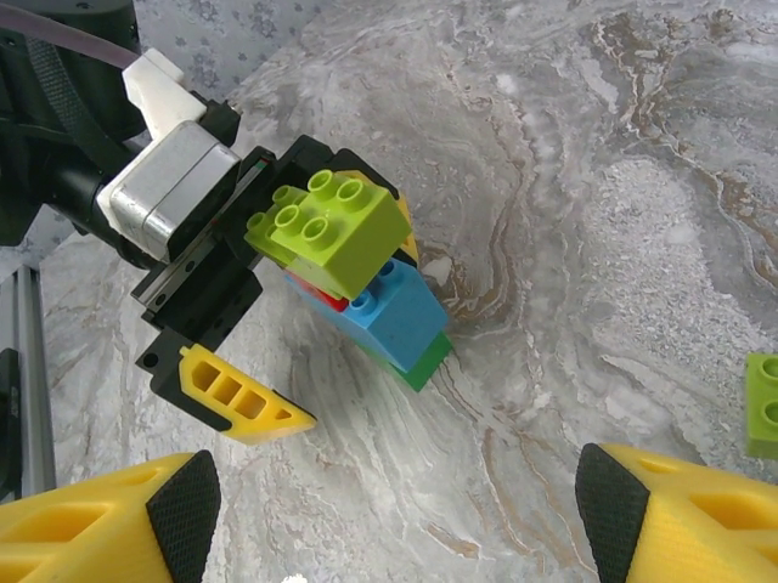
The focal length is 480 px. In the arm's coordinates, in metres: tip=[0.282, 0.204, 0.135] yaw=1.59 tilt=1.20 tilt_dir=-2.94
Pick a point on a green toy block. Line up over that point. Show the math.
Green toy block: pixel (347, 227)
Where the gripper would land: (534, 579)
Gap right in the picture ~ -0.012 m
Gap up in the picture ~ 0.073 m
Picture right, in the arm's axes = (cos(yaw), sin(yaw)) = (cos(1.59), sin(1.59)) = (-0.019, 1.000)
Picture up, in the arm's axes = (-sin(yaw), cos(yaw)) = (-1.000, -0.019)
Move = gap right * picture right + gap up * picture up = -0.012 * (-0.019, 1.000) + 0.073 * (-1.000, -0.019) = (-0.073, -0.013) m
New position = tip + move = (0.282, 0.204) + (-0.073, -0.013) = (0.209, 0.191) m
Length of the move = sqrt((-0.073)**2 + (-0.013)**2) = 0.074 m
Already lined up (within 0.02 m)? 0.074 >= 0.02, so no
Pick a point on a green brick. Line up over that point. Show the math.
Green brick: pixel (260, 225)
Where the gripper would land: (534, 579)
Gap right in the picture ~ -0.059 m
Gap up in the picture ~ 0.109 m
Picture right, in the arm's axes = (cos(yaw), sin(yaw)) = (cos(1.59), sin(1.59)) = (-0.019, 1.000)
Picture up, in the arm's axes = (-sin(yaw), cos(yaw)) = (-1.000, -0.019)
Move = gap right * picture right + gap up * picture up = -0.059 * (-0.019, 1.000) + 0.109 * (-1.000, -0.019) = (-0.108, -0.061) m
New position = tip + move = (0.282, 0.204) + (-0.108, -0.061) = (0.174, 0.143) m
Length of the move = sqrt((-0.108)**2 + (-0.061)**2) = 0.124 m
Already lined up (within 0.02 m)? 0.124 >= 0.02, so no
